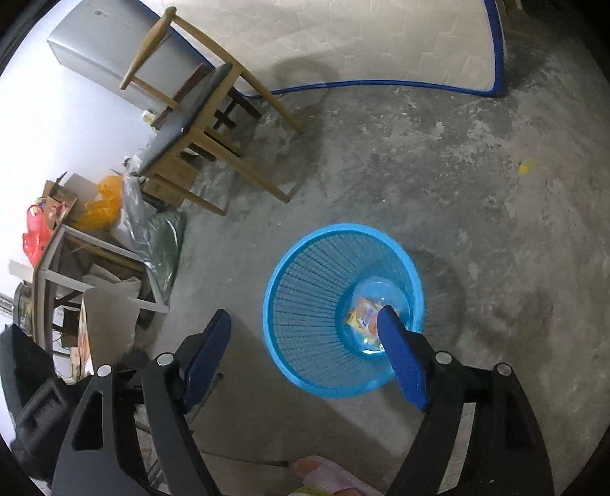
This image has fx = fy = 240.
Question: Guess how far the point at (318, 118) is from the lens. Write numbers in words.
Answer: eight hundred twelve millimetres

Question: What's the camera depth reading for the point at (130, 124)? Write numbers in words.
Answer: one thousand three hundred eighty-four millimetres

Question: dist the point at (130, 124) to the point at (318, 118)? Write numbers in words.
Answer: one thousand seven hundred sixteen millimetres

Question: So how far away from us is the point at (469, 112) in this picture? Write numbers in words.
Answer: four hundred sixty-two millimetres

